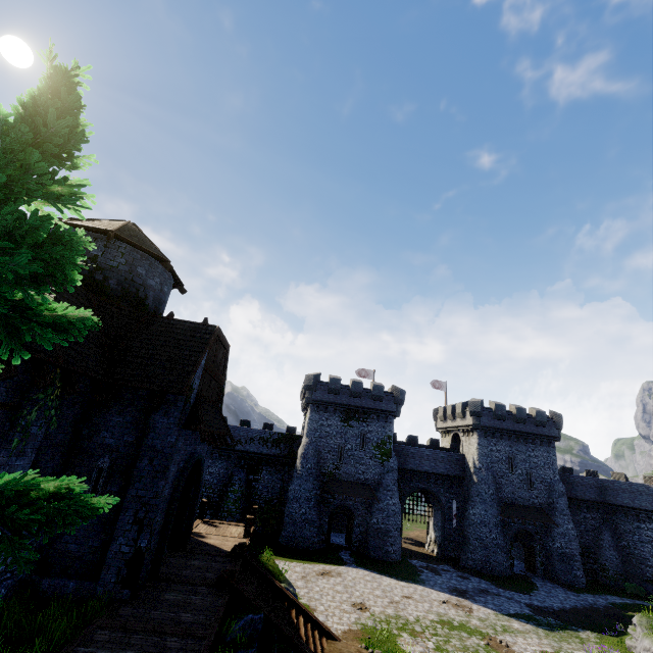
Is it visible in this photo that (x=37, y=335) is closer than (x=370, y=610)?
Yes

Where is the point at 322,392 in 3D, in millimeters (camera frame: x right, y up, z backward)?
(-406, -7489, -37156)

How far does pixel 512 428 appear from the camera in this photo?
3847 cm

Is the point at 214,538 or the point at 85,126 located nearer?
the point at 85,126

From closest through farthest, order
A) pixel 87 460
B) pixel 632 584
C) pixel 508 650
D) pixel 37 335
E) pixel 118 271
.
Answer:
pixel 37 335 → pixel 87 460 → pixel 118 271 → pixel 508 650 → pixel 632 584

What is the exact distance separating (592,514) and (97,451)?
50457 millimetres

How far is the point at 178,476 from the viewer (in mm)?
11914

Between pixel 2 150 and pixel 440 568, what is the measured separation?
40.7 meters

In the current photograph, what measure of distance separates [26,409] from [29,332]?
19.2 ft

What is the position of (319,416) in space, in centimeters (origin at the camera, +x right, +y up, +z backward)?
(-75, -1015, -3669)

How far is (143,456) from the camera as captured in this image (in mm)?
10531

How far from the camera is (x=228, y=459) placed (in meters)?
36.8

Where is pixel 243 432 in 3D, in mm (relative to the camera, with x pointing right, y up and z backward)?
(-9575, -12159, -37594)

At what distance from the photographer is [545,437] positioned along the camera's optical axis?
3869 cm

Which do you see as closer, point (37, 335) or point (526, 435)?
point (37, 335)

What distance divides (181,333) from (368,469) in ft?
94.7

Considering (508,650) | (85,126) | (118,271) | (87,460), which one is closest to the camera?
(85,126)

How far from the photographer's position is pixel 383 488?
3469 cm

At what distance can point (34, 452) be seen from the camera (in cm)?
858

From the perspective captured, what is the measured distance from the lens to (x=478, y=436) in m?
38.2

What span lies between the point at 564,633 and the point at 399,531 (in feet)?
50.5

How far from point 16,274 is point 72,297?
30.4 feet

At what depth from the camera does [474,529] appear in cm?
3462
